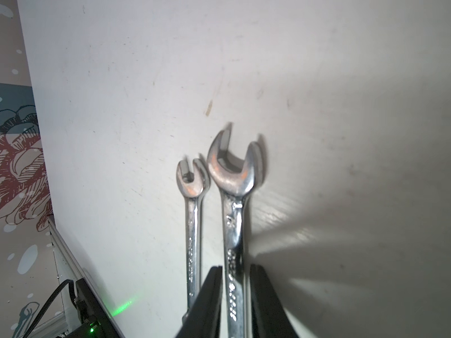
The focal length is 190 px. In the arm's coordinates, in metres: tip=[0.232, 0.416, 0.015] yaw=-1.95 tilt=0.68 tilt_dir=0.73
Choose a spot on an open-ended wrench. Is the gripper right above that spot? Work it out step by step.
Open-ended wrench: pixel (236, 184)
Spot straight below the gripper: (234, 275)
Error right in the image ≈ 0.003 m
Error up in the image ≈ 0.045 m
Image right, in the arm's axes = (cos(yaw), sin(yaw)) = (cos(-1.95), sin(-1.95)) = (-0.370, -0.929)
Image up, in the arm's axes = (-sin(yaw), cos(yaw)) = (0.929, -0.370)
Move = error right × image right + error up × image up = 0.003 × (-0.370, -0.929) + 0.045 × (0.929, -0.370) = (0.041, -0.019) m
Target = tip + move = (0.232, 0.416) + (0.041, -0.019) = (0.273, 0.397) m
Distance to move = √(0.041² + (-0.019)²) = 0.045 m
Lined up (within 0.02 m)? 0.045 ≥ 0.02, so no
